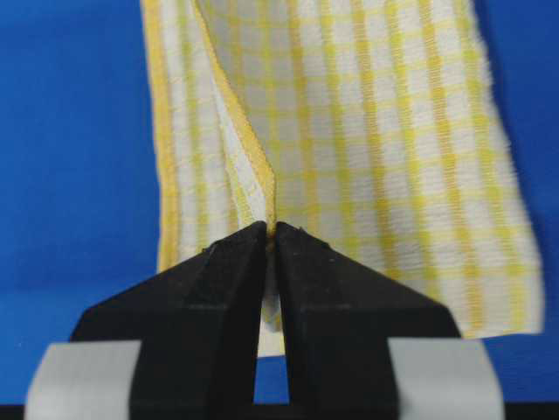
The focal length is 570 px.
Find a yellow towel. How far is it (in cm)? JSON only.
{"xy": [338, 118], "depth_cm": 22.6}
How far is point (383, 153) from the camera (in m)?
0.22
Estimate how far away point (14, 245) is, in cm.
24.7
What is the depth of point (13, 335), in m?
0.24
